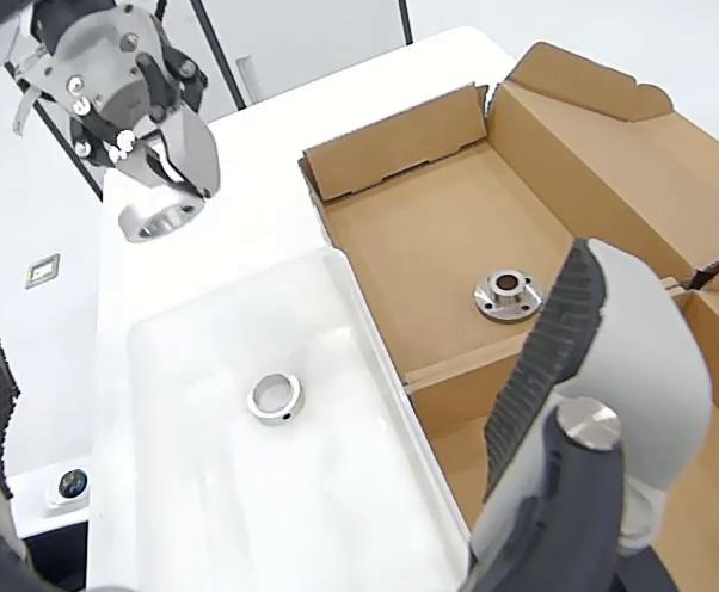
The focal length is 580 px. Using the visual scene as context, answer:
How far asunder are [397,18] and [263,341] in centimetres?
80.4

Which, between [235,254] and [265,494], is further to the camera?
[235,254]

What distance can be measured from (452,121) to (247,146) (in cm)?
29.2

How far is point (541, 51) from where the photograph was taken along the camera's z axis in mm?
631

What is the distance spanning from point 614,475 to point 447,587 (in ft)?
1.19

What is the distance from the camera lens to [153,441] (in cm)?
47.3

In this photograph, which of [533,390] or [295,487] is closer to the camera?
[533,390]

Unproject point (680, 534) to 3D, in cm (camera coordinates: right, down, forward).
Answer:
(20.0, 15.1, 39.0)

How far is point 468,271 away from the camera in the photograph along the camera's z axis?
0.56 m

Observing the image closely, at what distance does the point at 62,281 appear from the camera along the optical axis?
1.79 meters

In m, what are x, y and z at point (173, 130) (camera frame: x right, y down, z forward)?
(-0.102, -0.088, 0.294)

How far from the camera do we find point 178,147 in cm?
29.4

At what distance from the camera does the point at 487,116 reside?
0.66 metres

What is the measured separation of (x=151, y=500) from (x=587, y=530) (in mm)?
444

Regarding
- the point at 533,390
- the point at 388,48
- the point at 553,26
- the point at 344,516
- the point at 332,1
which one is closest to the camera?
the point at 533,390

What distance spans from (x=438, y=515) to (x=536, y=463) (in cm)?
36.5

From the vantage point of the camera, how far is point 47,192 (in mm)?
2138

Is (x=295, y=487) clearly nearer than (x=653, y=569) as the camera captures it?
No

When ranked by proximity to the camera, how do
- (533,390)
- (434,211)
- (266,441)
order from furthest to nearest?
(434,211), (266,441), (533,390)

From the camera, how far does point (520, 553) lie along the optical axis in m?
0.07

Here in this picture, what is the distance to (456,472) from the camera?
0.44 metres

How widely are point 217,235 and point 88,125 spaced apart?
0.38 meters

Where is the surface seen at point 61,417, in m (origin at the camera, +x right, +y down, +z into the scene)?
(-0.784, 0.316, 1.428)
